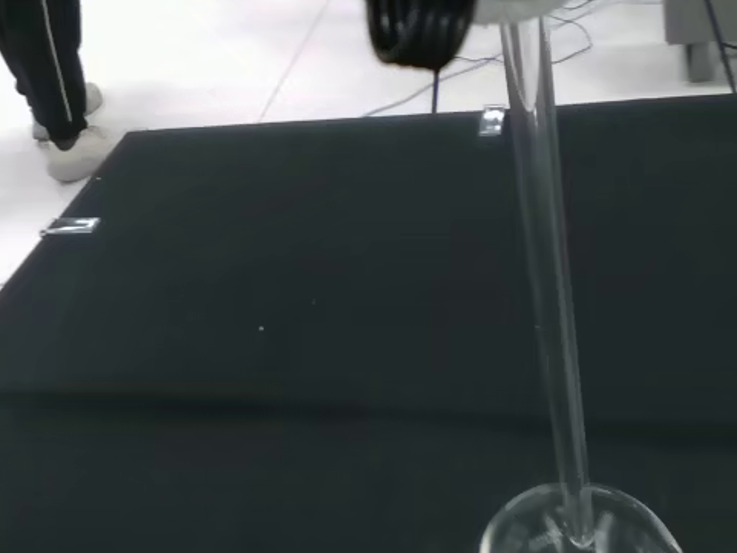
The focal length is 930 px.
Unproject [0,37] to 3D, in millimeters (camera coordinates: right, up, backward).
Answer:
(-853, 557, -2165)

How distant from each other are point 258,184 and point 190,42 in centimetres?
233.4

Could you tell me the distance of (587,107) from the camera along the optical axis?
763mm

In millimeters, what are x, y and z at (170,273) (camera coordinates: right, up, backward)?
(-145, 2, -685)

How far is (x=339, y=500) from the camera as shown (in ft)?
1.620

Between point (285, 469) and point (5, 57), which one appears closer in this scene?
point (285, 469)

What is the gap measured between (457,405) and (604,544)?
0.173 meters

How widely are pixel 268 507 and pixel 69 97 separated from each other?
1.998 metres

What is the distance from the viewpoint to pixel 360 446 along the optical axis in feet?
1.704

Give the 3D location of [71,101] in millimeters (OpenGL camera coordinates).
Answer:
(-733, 432, -2299)

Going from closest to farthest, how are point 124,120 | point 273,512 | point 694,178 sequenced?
point 273,512
point 694,178
point 124,120

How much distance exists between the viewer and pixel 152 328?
636 millimetres

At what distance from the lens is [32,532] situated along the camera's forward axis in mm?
513

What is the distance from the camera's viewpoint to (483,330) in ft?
1.890

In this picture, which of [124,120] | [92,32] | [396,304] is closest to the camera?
[396,304]

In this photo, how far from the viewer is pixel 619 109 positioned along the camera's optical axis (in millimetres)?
752

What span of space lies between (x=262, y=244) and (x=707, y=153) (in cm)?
32.9

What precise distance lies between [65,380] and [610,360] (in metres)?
0.343

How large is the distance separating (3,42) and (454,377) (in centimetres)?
194.2

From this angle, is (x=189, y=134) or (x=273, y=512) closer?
(x=273, y=512)

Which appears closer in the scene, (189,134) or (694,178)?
(694,178)

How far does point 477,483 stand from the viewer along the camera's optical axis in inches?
19.17

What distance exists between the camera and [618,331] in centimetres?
55.4
